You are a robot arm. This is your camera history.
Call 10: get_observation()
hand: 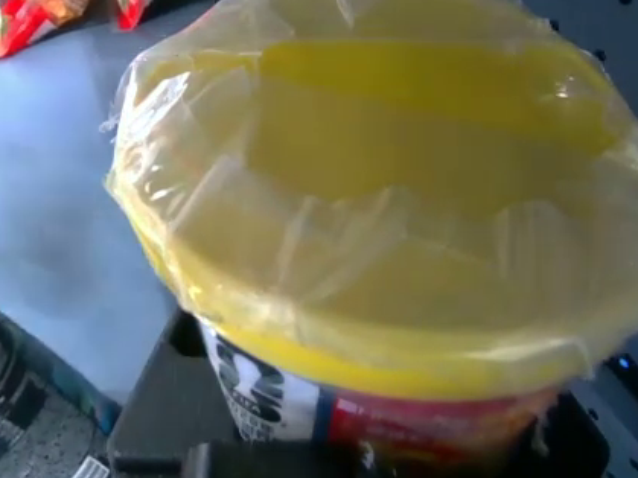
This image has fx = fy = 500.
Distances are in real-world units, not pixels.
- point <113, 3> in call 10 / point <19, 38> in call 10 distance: 0.10m
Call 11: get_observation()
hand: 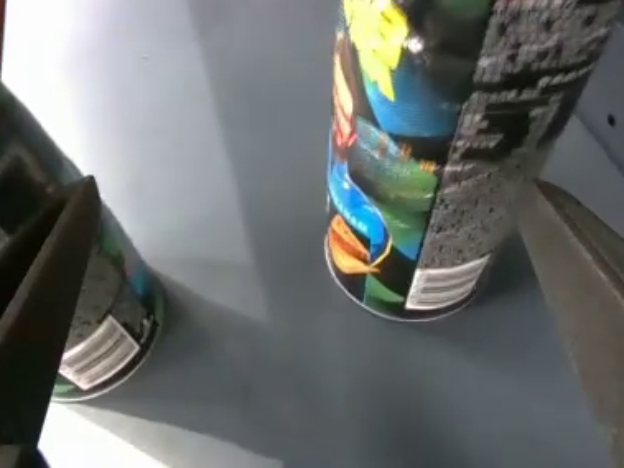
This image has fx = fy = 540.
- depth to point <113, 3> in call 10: 0.49m
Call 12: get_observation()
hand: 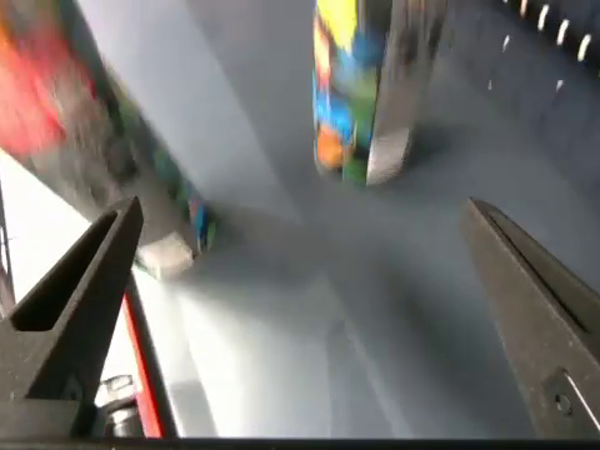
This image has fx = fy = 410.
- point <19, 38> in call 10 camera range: 0.46m
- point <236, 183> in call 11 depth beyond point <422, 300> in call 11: 0.06m
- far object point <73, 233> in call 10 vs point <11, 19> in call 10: point <11, 19> in call 10
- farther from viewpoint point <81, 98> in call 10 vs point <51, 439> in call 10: point <81, 98> in call 10
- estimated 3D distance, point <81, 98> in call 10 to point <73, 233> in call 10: 0.16m
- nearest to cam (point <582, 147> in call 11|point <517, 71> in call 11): point <517, 71> in call 11
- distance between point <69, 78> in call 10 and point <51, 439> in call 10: 0.38m
